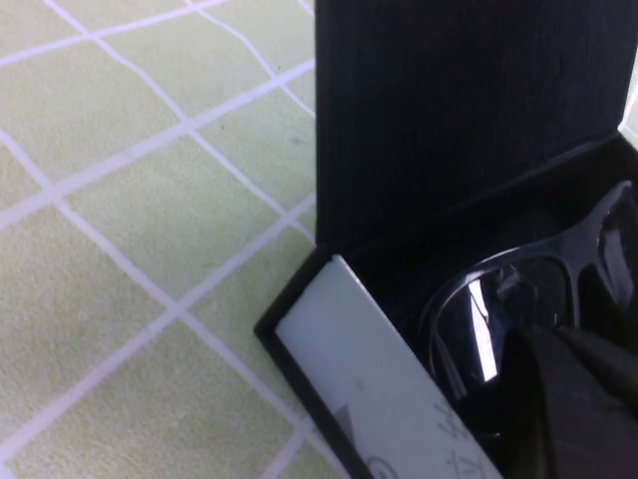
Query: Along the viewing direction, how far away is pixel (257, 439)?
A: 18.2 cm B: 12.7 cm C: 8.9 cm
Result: B
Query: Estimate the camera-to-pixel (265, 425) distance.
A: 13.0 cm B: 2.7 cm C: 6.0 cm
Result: A
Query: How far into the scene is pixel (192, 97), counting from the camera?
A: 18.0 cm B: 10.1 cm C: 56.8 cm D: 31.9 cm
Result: A
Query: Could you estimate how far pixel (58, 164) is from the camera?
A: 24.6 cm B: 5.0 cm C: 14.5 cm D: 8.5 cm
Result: C
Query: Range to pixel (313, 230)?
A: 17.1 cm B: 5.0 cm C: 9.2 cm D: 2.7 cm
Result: A
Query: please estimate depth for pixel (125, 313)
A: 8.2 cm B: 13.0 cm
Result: B
